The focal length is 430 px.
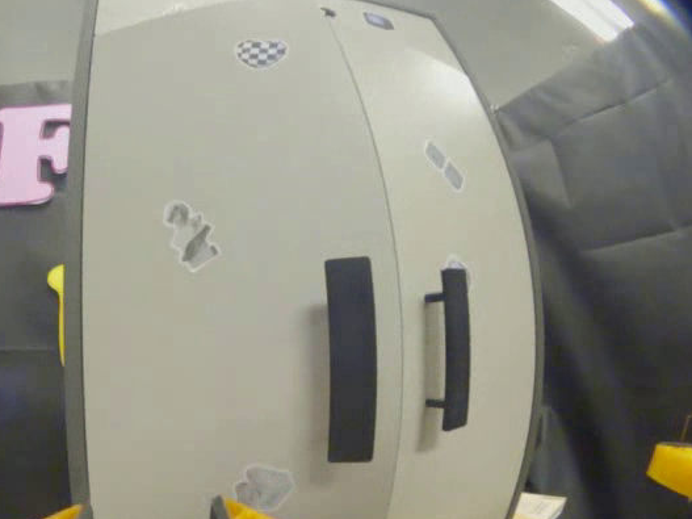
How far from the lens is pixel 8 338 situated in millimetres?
703

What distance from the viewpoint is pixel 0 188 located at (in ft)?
2.509

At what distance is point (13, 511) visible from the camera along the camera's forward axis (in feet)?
1.997

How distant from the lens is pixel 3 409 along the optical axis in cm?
65.6

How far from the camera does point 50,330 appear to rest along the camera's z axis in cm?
76.5

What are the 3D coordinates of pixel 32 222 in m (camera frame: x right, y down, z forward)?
(-0.734, -0.122, 0.796)

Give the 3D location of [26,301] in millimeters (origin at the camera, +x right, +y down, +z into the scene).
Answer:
(-718, 102, 748)

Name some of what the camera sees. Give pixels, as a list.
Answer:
- cabinet [233, 82]
- black handle [351, 360]

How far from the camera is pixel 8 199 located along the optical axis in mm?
773

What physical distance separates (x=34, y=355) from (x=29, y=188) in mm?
489

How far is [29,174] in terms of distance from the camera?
81.7 centimetres

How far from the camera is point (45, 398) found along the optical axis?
72.2cm

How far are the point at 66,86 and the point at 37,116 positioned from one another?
0.559 ft
